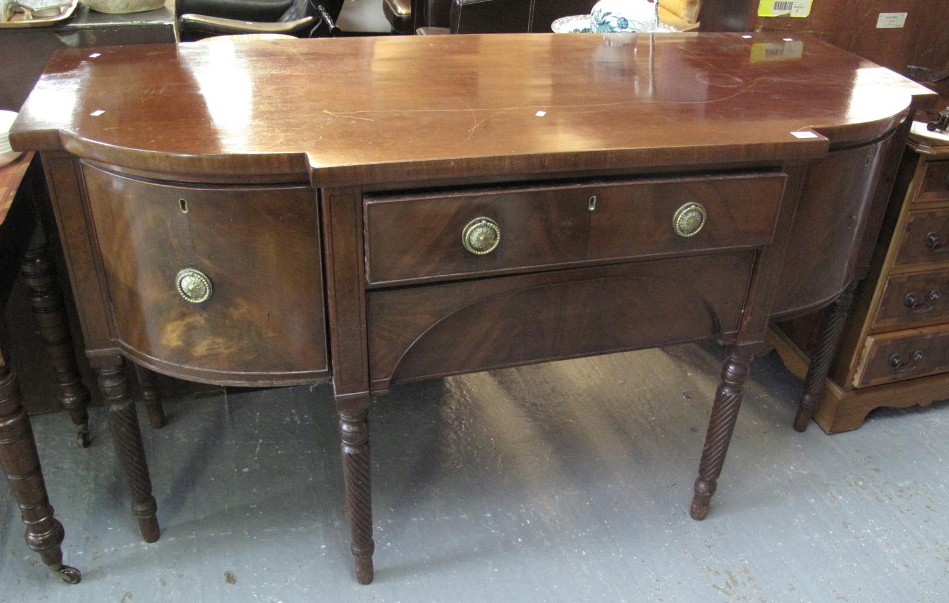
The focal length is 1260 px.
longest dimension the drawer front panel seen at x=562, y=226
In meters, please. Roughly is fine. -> 0.7 m.
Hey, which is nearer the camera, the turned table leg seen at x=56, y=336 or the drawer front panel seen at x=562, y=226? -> The drawer front panel.
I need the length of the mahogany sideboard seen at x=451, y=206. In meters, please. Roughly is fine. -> 1.5 m.
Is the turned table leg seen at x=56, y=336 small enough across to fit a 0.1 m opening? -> Yes.
